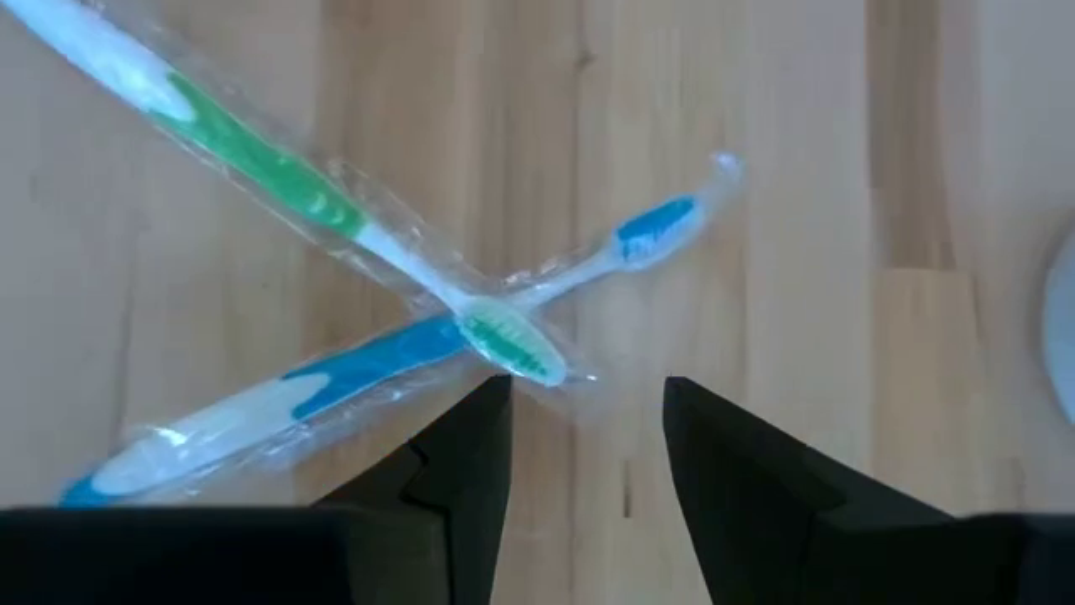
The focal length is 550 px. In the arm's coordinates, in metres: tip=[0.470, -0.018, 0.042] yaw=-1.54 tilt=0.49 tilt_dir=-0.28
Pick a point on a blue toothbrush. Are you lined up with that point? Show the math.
Blue toothbrush: at (361, 362)
Where the gripper would land: (547, 386)
Error right in the image ≈ -0.051 m
Error up in the image ≈ 0.007 m
Image right, in the arm's axes = (cos(yaw), sin(yaw)) = (cos(-1.54), sin(-1.54)) = (0.031, -1.000)
Image up, in the arm's axes = (-sin(yaw), cos(yaw)) = (1.000, 0.031)
Move = error right × image right + error up × image up = -0.051 × (0.031, -1.000) + 0.007 × (1.000, 0.031) = (0.005, 0.051) m
New position = tip + move = (0.470, -0.018) + (0.005, 0.051) = (0.475, 0.033) m
Length of the move = √(0.005² + 0.051²) = 0.051 m
Lined up (within 0.02 m)? 0.051 ≥ 0.02, so no
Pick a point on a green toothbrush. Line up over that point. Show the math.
Green toothbrush: at (277, 168)
Where the gripper would land: (547, 386)
Error right in the image ≈ -0.074 m
Error up in the image ≈ 0.059 m
Image right, in the arm's axes = (cos(yaw), sin(yaw)) = (cos(-1.54), sin(-1.54)) = (0.031, -1.000)
Image up, in the arm's axes = (-sin(yaw), cos(yaw)) = (1.000, 0.031)
Move = error right × image right + error up × image up = -0.074 × (0.031, -1.000) + 0.059 × (1.000, 0.031) = (0.057, 0.076) m
New position = tip + move = (0.470, -0.018) + (0.057, 0.076) = (0.527, 0.058) m
Length of the move = √(0.057² + 0.076²) = 0.095 m
Lined up already (within 0.02 m)? 0.095 ≥ 0.02, so no
